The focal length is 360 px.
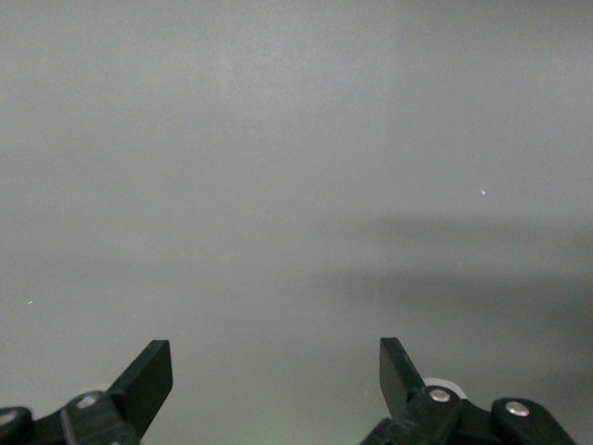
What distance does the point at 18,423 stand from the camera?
0.095 metres

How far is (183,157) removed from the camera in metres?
0.496

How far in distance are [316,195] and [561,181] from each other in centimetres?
30.4

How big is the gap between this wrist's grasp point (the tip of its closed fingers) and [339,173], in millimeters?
342

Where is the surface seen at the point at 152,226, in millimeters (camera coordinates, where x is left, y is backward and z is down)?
(217, -530, 0)

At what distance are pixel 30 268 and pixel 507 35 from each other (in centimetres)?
75.3

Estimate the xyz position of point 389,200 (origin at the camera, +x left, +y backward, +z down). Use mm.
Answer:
(-119, -474, -34)

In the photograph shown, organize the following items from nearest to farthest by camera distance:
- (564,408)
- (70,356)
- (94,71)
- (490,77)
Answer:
1. (490,77)
2. (94,71)
3. (564,408)
4. (70,356)

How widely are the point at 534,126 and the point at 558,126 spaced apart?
0.027m

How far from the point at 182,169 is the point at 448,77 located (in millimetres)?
363

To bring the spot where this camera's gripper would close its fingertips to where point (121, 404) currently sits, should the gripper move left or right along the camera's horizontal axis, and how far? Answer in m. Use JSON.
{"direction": "left", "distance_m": 0.046}

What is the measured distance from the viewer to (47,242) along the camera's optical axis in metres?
0.560

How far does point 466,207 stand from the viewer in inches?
18.24

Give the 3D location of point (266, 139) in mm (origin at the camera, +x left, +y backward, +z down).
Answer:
(44, -475, -115)

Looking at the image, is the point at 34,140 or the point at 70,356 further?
the point at 70,356

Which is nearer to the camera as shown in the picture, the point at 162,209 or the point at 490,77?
the point at 490,77

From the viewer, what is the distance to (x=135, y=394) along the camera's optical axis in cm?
11.8

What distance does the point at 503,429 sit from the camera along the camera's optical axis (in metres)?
0.092

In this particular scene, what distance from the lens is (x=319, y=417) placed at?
57.7 centimetres

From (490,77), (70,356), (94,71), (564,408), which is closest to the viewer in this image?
(490,77)

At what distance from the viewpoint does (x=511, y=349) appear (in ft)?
1.653

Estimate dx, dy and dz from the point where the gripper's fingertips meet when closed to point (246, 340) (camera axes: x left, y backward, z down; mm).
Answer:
(71, -394, 115)

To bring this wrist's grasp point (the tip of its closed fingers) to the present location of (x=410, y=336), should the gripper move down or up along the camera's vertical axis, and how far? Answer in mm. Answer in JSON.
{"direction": "down", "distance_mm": 97}

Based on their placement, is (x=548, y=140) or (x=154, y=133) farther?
(x=154, y=133)

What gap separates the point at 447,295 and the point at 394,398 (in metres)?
0.405

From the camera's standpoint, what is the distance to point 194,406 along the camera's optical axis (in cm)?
60.6

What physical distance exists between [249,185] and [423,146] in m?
0.234
